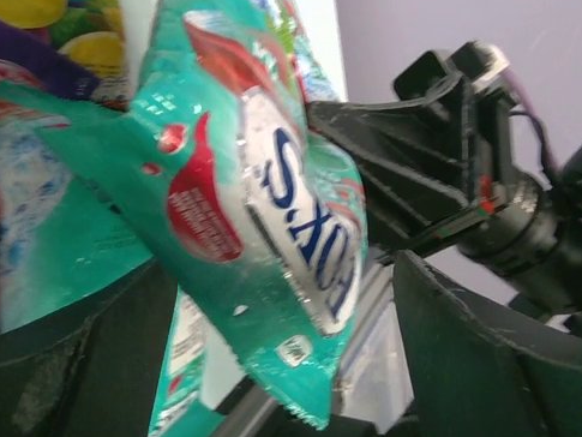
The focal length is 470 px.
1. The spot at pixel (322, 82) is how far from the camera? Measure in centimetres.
21.1 cm
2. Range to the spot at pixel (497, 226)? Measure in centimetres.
24.3 cm
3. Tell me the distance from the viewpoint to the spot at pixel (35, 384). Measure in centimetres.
6.7 cm
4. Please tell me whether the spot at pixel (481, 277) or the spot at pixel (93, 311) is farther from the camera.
The spot at pixel (481, 277)
